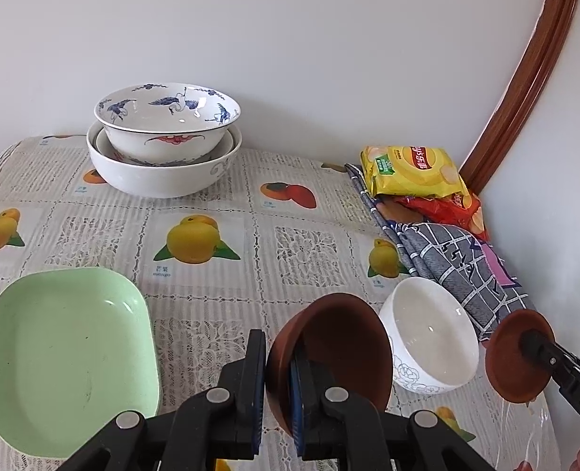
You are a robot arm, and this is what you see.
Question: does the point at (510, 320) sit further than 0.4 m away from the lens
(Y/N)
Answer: N

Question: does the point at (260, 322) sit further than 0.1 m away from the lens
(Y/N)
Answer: Y

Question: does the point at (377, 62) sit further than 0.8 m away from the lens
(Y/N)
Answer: N

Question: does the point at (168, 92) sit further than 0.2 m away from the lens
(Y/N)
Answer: Y

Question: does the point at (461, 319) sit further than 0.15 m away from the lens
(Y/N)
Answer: Y

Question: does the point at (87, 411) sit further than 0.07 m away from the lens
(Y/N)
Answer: Y

